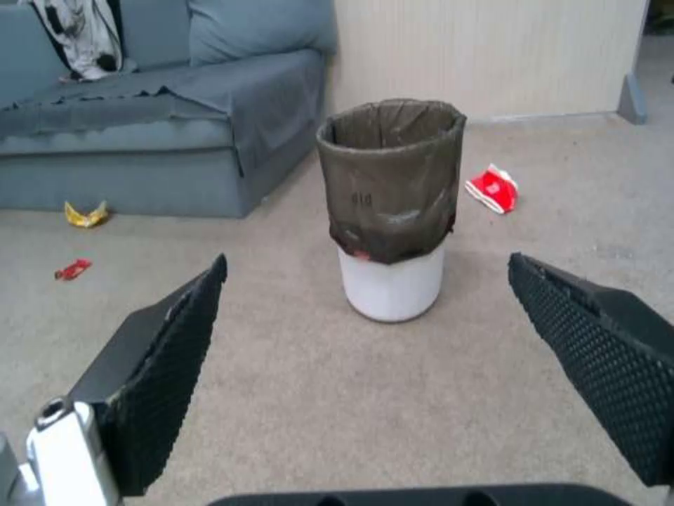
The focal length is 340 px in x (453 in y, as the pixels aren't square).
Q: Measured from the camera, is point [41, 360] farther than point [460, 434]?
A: Yes
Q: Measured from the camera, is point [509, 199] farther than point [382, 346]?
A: Yes
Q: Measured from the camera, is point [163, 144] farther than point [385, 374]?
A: Yes
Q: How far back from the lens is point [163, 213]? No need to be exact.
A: Measured from the camera, point [163, 213] is 119 centimeters away.
